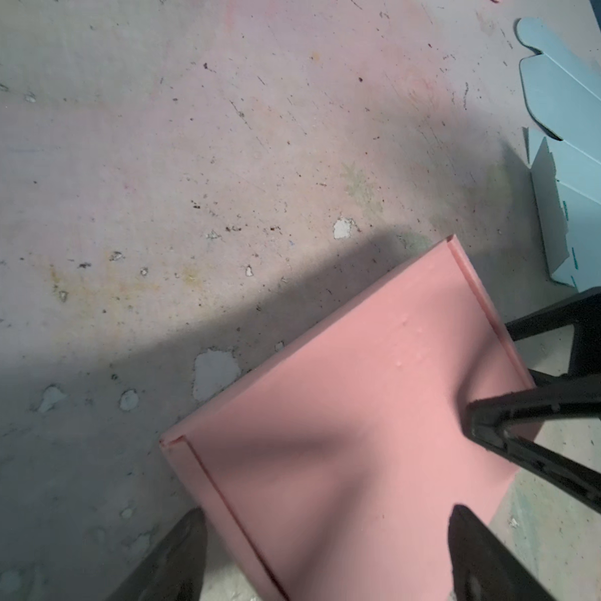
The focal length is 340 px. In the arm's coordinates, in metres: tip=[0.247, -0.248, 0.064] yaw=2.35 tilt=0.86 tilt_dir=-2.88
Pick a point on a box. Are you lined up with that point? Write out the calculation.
Box: pixel (352, 415)
Where the gripper would land if it went straight down: (303, 514)
Offset right in the picture ≈ 0.019 m
Offset up in the picture ≈ 0.028 m
Picture right, in the arm's axes = (cos(yaw), sin(yaw)) = (cos(2.35), sin(2.35)) = (-0.703, 0.711)
Picture up, in the arm's axes = (-sin(yaw), cos(yaw)) = (-0.711, -0.703)
Move = offset right × picture right + offset up × picture up = 0.019 × (-0.703, 0.711) + 0.028 × (-0.711, -0.703) = (-0.033, -0.006) m
Goal = tip + move = (0.247, -0.248) + (-0.033, -0.006) = (0.214, -0.254) m
Distance to move = √((-0.033)² + (-0.006)²) = 0.034 m
Lined up (within 0.02 m)? 0.034 ≥ 0.02, so no
